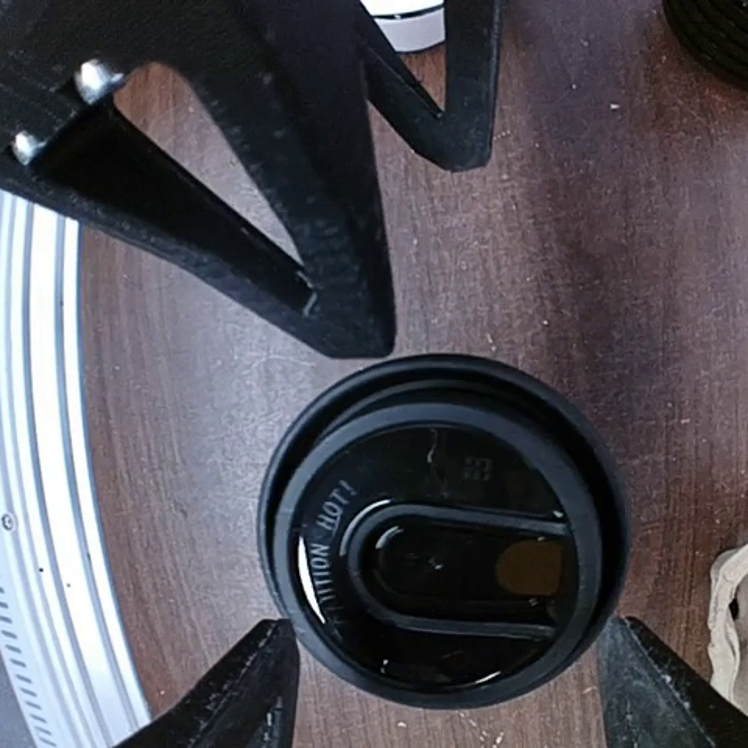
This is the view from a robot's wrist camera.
Is the black lid @ (443, 536) at a distance of less than 1.5 inches from the tips of the gripper fingers?
Yes
